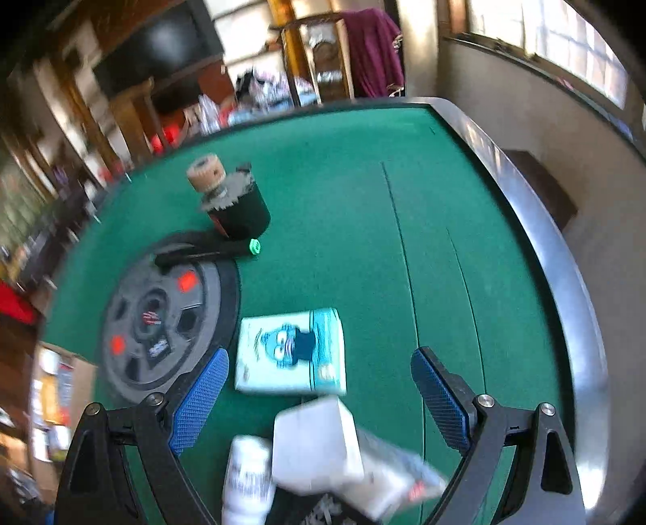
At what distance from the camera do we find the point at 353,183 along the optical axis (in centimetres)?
26.6

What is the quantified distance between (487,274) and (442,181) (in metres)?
0.127

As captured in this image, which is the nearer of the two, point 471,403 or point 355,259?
point 471,403

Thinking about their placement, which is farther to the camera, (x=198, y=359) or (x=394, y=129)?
(x=394, y=129)

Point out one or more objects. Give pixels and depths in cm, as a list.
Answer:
- cork lid (206, 173): 18.6 cm
- white charger block (315, 444): 11.0 cm
- white bottle (246, 477): 10.8 cm
- tissue pack (292, 351): 15.9 cm

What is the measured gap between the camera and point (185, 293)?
0.753 feet

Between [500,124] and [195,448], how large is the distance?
1521mm

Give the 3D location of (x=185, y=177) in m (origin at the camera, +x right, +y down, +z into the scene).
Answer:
(-0.240, -0.181, 0.374)

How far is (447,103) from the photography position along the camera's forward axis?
1.159ft

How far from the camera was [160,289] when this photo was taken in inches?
9.51

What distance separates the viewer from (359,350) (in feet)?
0.564

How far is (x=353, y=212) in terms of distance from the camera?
0.794 ft

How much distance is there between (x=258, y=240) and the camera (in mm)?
248

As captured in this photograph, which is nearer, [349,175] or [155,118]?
[349,175]

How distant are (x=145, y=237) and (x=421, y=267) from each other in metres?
0.373

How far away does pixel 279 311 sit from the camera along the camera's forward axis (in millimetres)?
201

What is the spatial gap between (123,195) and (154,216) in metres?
0.253

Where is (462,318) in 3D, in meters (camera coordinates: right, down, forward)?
(0.111, 0.031, 0.166)
